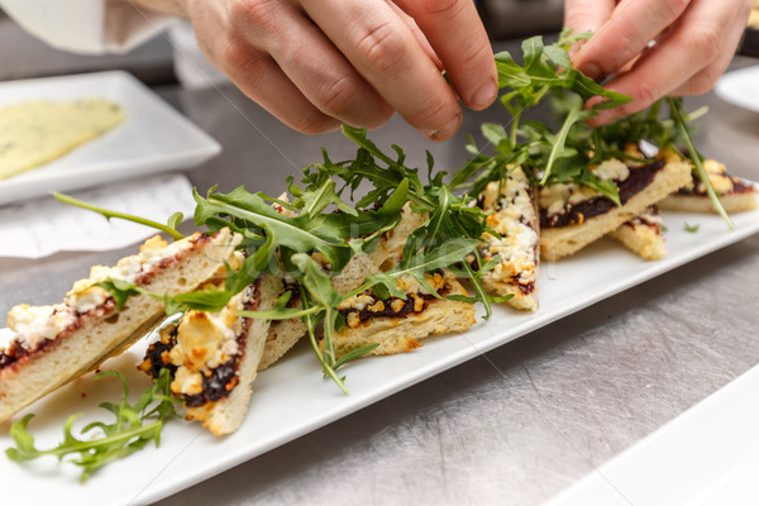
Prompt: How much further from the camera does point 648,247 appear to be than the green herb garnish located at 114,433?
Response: 13.3cm

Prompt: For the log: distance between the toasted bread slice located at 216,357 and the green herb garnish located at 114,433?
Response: 5.3cm

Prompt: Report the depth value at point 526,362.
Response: 42.0cm

